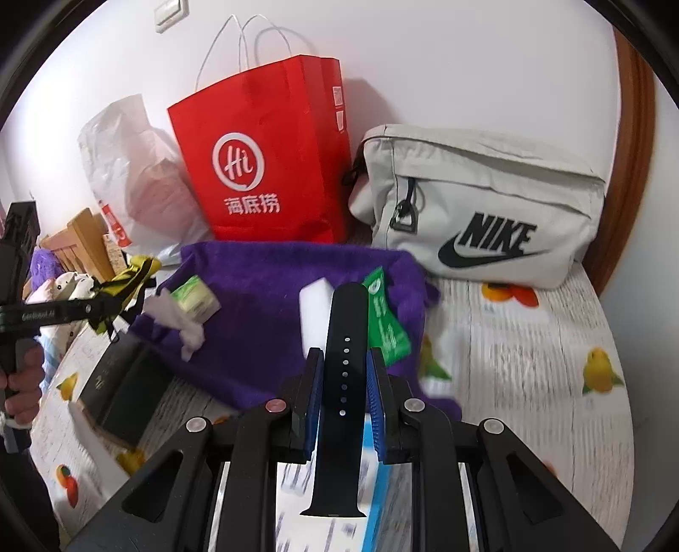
So how far away from us is point column 219, row 91 in this picture in centimeters? Answer: About 22.3 cm.
Which one is more distant from the lens: point column 543, row 267 or point column 294, row 258? Answer: My answer is point column 294, row 258.
is point column 412, row 76 further away than 60 cm from cam Answer: no
Say the depth of point column 388, row 190. Measure in centimeters. Answer: I'd estimate 29.4 cm.
Need the closer of point column 429, row 123 and point column 521, row 257 to the camera. Answer: point column 521, row 257
